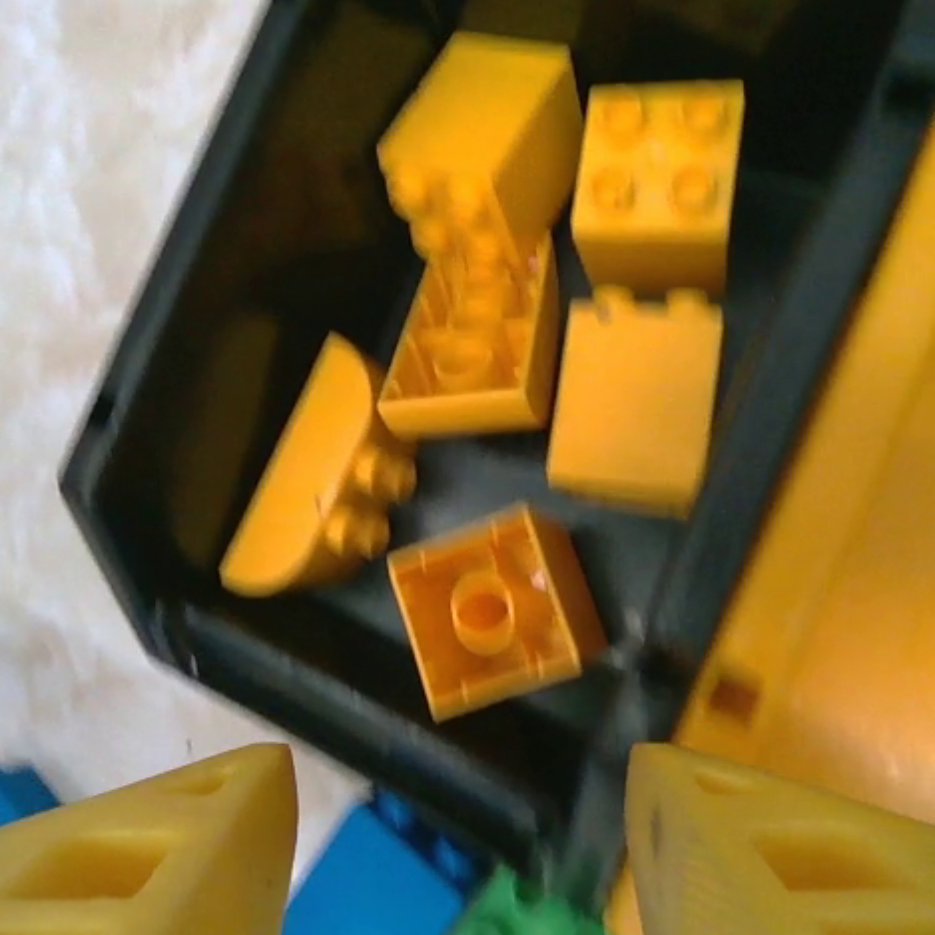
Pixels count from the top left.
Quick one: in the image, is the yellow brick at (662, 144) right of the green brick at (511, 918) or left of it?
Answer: Right.
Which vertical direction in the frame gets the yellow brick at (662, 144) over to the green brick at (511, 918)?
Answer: Down.
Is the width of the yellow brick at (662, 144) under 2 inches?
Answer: Yes.
